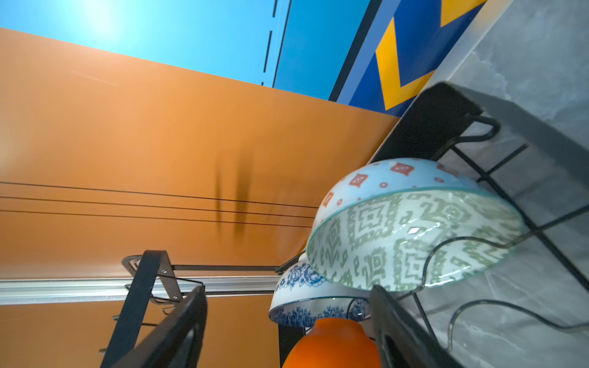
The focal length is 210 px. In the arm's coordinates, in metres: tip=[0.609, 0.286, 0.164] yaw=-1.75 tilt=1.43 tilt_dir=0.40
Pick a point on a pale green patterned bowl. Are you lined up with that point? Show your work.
Pale green patterned bowl: pixel (389, 216)
Spot straight below the gripper: (506, 296)
Offset right in the picture ~ -0.038 m
Offset up in the picture ~ 0.057 m
Picture right, in the arm's axes = (cos(yaw), sin(yaw)) = (cos(-1.75), sin(-1.75)) = (-0.178, -0.984)
Picture up, in the arm's axes = (-sin(yaw), cos(yaw)) = (0.984, -0.178)
Move = offset right * picture right + offset up * picture up = -0.038 * (-0.178, -0.984) + 0.057 * (0.984, -0.178) = (0.063, 0.027) m
New position = tip + move = (0.609, 0.286) + (0.063, 0.027) = (0.672, 0.313) m
Length of the move = sqrt(0.063**2 + 0.027**2) = 0.069 m
Lined up (within 0.02 m)? 0.069 >= 0.02, so no
